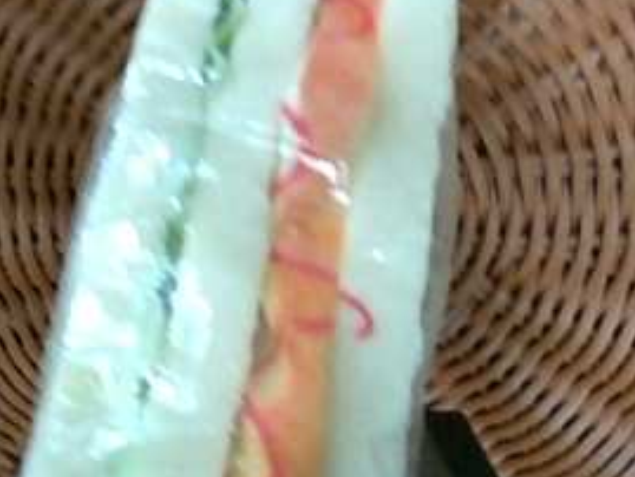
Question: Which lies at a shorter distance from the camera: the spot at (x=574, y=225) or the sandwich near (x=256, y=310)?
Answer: sandwich near (x=256, y=310)

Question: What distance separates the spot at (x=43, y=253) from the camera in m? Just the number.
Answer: 0.214

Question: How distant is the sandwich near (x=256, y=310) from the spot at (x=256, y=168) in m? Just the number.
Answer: 0.019

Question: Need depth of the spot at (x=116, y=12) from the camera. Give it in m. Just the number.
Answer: 0.191

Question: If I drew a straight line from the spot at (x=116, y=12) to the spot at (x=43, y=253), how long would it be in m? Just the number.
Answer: 0.061

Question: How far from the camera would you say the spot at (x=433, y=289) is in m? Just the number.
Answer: 0.136

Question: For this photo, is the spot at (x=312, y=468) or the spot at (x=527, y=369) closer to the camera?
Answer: spot at (x=312, y=468)

